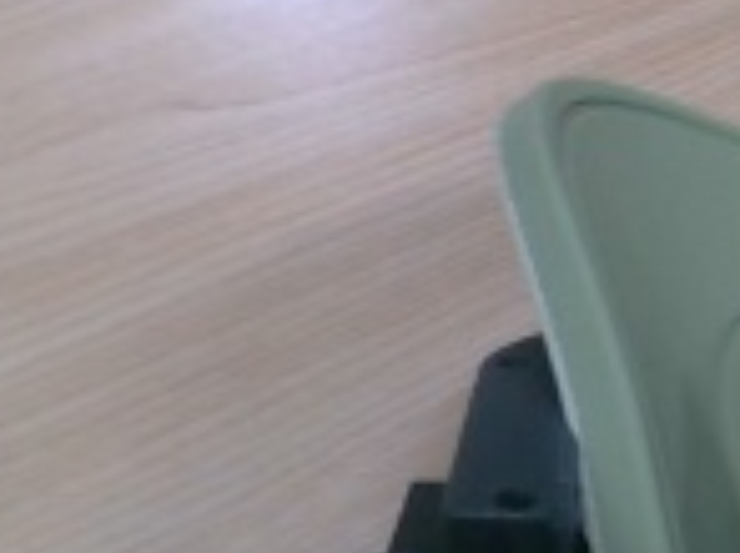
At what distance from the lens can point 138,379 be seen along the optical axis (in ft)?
0.58

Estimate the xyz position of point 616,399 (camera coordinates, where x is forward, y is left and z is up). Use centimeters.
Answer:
(9.3, -2.2, -1.1)

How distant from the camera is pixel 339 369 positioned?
178 mm

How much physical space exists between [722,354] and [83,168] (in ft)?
0.38

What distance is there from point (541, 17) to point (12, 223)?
11.3cm

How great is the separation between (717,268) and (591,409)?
89 mm

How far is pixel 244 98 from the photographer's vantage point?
21.7cm

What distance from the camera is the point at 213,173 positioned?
204mm

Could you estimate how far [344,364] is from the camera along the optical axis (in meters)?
0.18

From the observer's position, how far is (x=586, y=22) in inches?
9.32

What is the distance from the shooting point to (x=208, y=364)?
0.18m

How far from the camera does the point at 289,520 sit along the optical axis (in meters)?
0.16

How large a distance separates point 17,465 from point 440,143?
9.3cm

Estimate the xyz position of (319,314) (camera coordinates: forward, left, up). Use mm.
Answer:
(184, 7, -6)

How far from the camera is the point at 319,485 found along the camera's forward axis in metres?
0.16

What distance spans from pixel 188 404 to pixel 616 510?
0.10 metres

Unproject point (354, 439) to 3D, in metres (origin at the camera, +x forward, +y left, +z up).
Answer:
(0.169, 0.002, -0.025)
